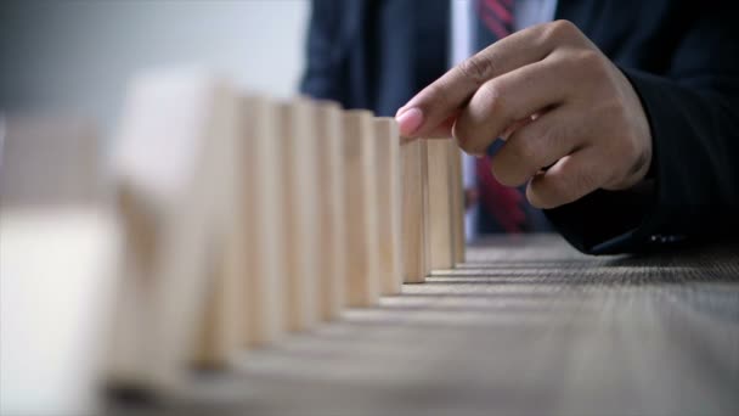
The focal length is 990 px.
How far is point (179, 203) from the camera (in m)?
0.223
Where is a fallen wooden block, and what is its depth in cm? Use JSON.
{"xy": [176, 230], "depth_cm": 22.2}
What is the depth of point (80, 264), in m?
0.227
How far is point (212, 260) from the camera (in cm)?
23.5
